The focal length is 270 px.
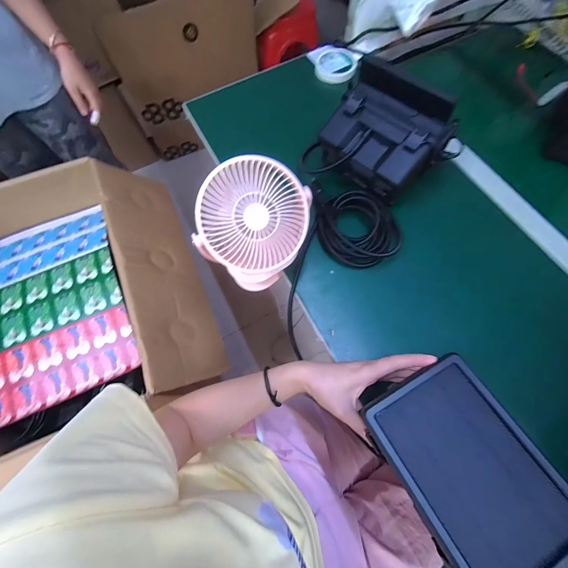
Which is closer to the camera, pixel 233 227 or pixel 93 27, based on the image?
pixel 233 227

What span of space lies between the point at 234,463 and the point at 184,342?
334mm

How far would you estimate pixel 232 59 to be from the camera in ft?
3.80

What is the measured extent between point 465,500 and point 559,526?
66 mm

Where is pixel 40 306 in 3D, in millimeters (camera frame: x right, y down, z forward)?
(-643, 60, 711)

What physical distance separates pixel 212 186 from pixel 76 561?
33.7cm

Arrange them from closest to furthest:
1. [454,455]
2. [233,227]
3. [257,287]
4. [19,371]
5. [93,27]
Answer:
[454,455] → [233,227] → [257,287] → [19,371] → [93,27]

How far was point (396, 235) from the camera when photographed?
455mm

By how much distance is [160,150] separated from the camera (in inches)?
54.33

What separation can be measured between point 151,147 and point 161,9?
0.57m

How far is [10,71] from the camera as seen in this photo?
63.7cm

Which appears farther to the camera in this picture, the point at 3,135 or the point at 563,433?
the point at 3,135

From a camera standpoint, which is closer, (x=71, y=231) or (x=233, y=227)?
(x=233, y=227)

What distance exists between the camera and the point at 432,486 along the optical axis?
0.777 ft

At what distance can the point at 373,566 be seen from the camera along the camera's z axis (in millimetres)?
402

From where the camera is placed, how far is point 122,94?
43.25 inches

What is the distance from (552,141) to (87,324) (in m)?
1.09

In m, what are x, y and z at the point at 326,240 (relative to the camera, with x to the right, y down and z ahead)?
(0.072, -0.074, 0.457)

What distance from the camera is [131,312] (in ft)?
1.98

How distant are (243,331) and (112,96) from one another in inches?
44.56

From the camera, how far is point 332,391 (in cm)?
32.5

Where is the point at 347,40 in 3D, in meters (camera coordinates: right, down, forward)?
(0.143, -0.548, 0.608)

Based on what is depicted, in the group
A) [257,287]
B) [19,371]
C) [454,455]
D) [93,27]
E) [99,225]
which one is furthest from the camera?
[93,27]
